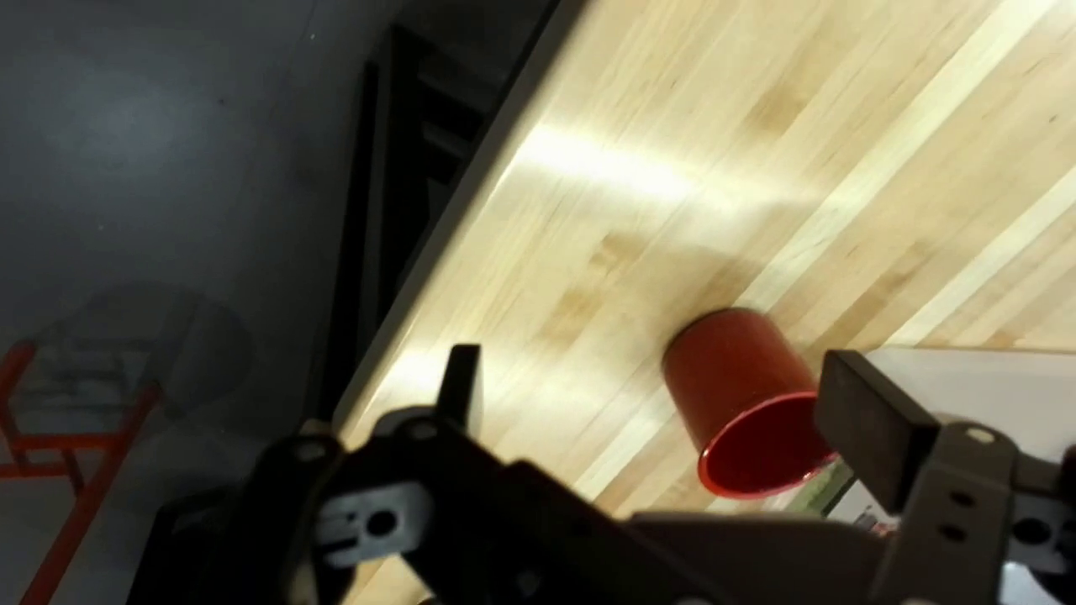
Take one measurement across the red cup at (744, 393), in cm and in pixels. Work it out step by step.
Real size ~ 11.7 cm
Edges: (715, 312), (779, 491)
Apparent size = sqrt((779 - 715)**2 + (491 - 312)**2) = 190 px
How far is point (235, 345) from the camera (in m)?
1.526
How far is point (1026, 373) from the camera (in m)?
0.465
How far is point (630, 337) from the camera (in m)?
0.380
